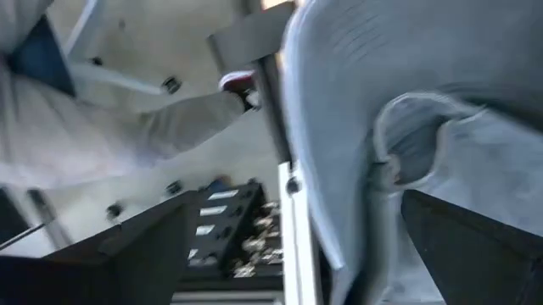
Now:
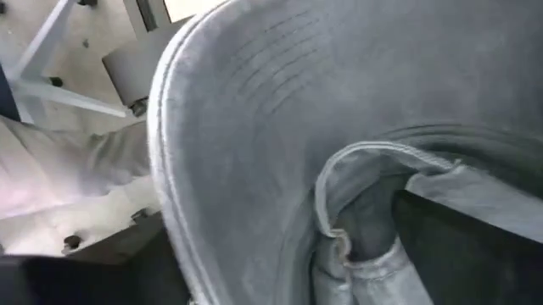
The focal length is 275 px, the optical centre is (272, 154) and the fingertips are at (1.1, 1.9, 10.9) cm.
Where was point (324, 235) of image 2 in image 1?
[379, 160]
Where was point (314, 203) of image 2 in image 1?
[373, 138]
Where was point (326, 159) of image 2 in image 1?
[384, 105]
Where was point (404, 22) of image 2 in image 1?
out of view
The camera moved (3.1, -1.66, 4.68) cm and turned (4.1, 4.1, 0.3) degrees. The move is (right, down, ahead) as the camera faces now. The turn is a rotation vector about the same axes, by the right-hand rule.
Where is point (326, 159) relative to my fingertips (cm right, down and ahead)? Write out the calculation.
Same point in image 1: (384, 105)
Lens distortion: small
With the camera's turn undone = (384, 105) rotated by (-4.1, -4.1, -0.3) degrees = (360, 126)
Shift in x = 360 - 326 = 34 px
Pixels from centre = 360 - 272 = 88 px
Depth = (focal length * move right - pixels from centre * move ahead) / shift = (275 * 3.1 - 88 * 4.68) / 34 = (852.5 - 411.84) / 34 = 440.66 / 34 = 13.0 cm
Right of the camera = (x - centre x) * depth / focal length = (326 - 272) * 13.0 / 275 = 2.6 cm
Down from the camera = (y - centre y) * depth / focal length = (159 - 154) * 13.0 / 275 = 0.2 cm
Offset = (right, down, depth) - fingertips = (2.6, 0.2, 13.0) - (1.1, 1.9, 10.9) = (1.5, -1.7, 2.1) cm
Would the fingertips close on that exact spot? no
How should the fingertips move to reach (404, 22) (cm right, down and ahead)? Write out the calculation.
Same point in image 1: out of view, so can't triangulate
Estimated depth: about 11.0 cm
Right of the camera = (x - centre x) * depth / focal length = (404 - 272) * 11.0 / 275 = 5.3 cm
Down from the camera = (y - centre y) * depth / focal length = (22 - 154) * 11.0 / 275 = -5.3 cm
Offset = (right, down, depth) - fingertips = (5.3, -5.3, 11.0) - (1.1, 1.9, 10.9) = (4.2, -7.2, 0.1) cm
Would the fingertips close on that exact spot? no
